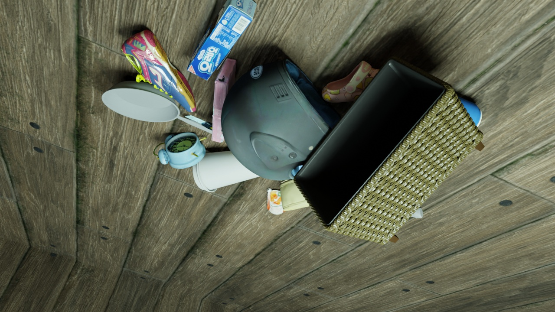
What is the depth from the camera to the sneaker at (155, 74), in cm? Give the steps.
Edges: (134, 34), (190, 112)
Actual size across the line of sight ~ 23.7 cm
Apparent size = sqrt((190 - 134)**2 + (112 - 34)**2) = 96 px
Focal length ~ 400 px
Distance = focal length * actual size / apparent size = 400 * 23.7 / 96 = 98.8 cm
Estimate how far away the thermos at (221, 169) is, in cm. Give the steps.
Edges: (192, 167), (258, 176)
Actual size across the line of sight ~ 20.6 cm
Apparent size = sqrt((258 - 192)**2 + (176 - 167)**2) = 67 px
Distance = focal length * actual size / apparent size = 400 * 20.6 / 67 = 123.0 cm
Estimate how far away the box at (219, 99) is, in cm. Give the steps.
Edges: (229, 58), (213, 141)
Actual size across the line of sight ~ 21.6 cm
Apparent size = sqrt((229 - 213)**2 + (141 - 58)**2) = 85 px
Distance = focal length * actual size / apparent size = 400 * 21.6 / 85 = 101.6 cm
